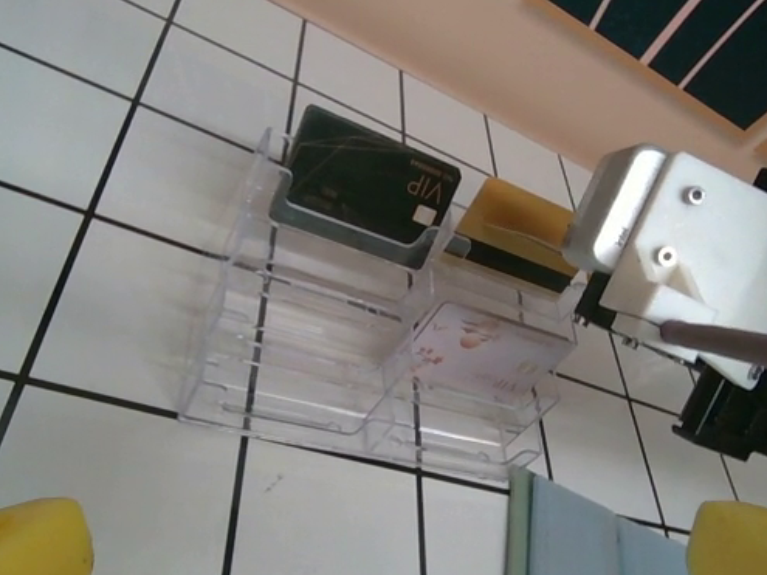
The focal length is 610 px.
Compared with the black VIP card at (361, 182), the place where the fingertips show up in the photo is lower.
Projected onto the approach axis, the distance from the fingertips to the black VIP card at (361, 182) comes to 8.6 inches.
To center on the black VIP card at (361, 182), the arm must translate left.
